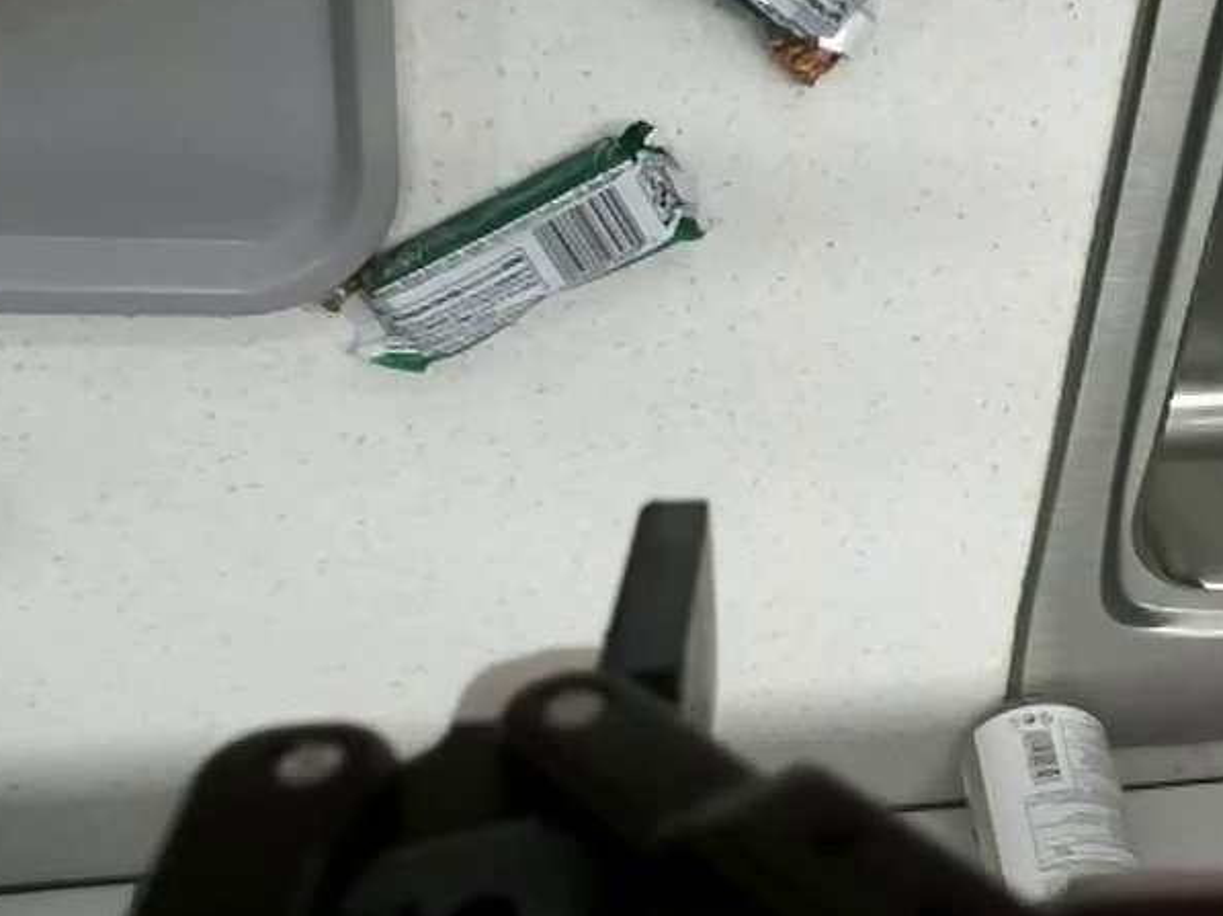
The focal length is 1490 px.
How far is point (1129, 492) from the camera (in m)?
0.652
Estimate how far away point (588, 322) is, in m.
0.553
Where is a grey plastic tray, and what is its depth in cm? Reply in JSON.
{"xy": [78, 140], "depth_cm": 47.8}
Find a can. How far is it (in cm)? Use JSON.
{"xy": [1043, 785], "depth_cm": 66.5}
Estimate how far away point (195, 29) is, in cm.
46.6
